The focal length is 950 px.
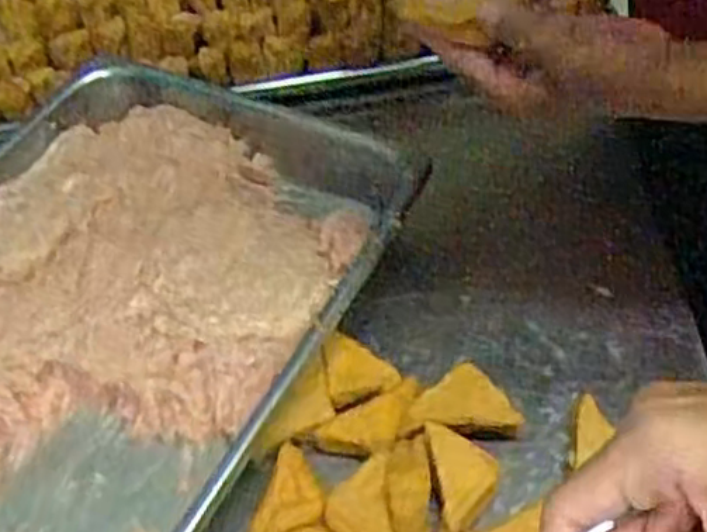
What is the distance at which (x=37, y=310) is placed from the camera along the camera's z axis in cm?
72.3

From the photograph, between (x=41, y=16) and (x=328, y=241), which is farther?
(x=41, y=16)

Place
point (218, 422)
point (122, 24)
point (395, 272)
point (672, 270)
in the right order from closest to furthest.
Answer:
point (218, 422), point (395, 272), point (672, 270), point (122, 24)

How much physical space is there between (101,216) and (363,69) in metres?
0.285

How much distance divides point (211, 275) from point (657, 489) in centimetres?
44.6

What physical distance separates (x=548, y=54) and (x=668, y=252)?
0.303m

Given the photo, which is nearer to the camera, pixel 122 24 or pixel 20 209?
pixel 20 209

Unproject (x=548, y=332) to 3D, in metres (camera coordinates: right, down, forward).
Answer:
(0.149, 0.051, 0.720)

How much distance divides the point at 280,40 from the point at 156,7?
0.496 feet

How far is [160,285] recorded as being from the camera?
721 millimetres

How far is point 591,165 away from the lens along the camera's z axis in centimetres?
76.7

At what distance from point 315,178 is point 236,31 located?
0.205 m

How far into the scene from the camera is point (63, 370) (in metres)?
0.694

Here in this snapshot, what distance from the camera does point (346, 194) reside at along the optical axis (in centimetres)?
80.9

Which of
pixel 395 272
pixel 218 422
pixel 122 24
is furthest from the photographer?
pixel 122 24

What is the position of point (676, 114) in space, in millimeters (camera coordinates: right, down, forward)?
(205, -96, 588)

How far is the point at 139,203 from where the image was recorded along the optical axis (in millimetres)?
778

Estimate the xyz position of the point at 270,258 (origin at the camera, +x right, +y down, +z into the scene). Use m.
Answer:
(-0.061, -0.006, 0.719)

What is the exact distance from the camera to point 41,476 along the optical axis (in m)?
0.681

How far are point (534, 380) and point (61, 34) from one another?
1.898 feet

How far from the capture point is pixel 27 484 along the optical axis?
676 mm

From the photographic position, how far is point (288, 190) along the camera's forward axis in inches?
32.73

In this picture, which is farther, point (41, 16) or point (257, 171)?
point (41, 16)
